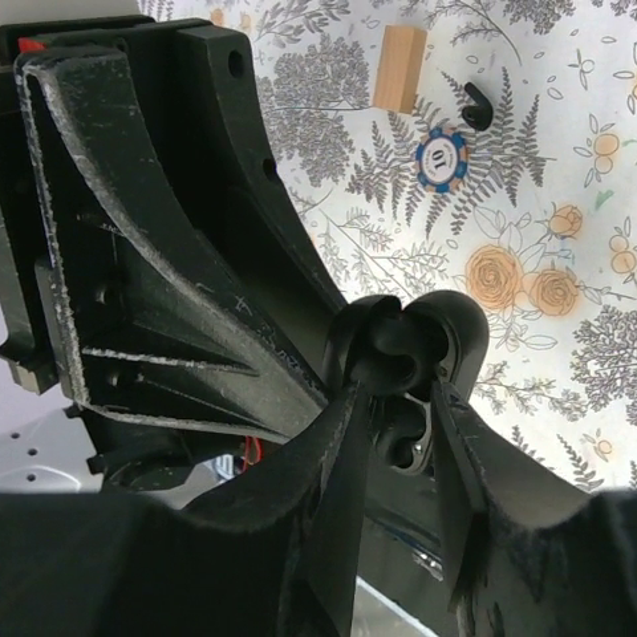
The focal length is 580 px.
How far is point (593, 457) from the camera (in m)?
0.32
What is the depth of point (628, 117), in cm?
28.4
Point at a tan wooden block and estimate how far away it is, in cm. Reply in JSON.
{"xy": [402, 45], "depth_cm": 35.3}
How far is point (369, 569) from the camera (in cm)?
45.6
